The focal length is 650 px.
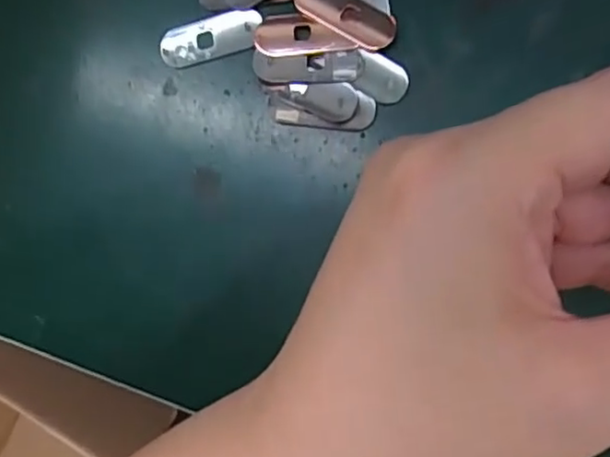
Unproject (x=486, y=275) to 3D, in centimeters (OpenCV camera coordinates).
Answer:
(3.2, 0.8, 11.5)

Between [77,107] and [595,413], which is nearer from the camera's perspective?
[595,413]

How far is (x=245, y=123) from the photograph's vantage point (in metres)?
0.302

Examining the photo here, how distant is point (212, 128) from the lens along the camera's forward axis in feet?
1.001

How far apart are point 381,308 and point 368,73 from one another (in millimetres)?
192

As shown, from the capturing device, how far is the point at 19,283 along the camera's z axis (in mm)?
316

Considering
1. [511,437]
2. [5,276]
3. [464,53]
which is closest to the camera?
[511,437]

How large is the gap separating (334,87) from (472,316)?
0.198 metres

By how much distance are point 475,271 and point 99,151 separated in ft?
0.788

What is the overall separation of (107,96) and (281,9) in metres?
0.094

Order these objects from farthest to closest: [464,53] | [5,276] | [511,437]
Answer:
[5,276] > [464,53] > [511,437]

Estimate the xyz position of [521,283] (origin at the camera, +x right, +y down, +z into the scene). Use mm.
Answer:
(40, 10, 118)

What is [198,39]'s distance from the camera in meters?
0.306

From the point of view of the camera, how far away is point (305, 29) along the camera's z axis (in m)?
0.296

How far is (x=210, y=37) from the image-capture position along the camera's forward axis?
306 mm

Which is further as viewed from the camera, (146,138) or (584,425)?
(146,138)

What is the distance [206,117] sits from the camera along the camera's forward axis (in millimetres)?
306

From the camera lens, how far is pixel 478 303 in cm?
11.5

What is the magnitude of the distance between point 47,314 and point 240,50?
0.519ft

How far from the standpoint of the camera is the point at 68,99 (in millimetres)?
315

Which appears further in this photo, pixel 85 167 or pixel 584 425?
pixel 85 167

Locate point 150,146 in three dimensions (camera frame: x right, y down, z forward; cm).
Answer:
(-7.4, -4.0, 31.0)

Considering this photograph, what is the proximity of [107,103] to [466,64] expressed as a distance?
0.559 feet
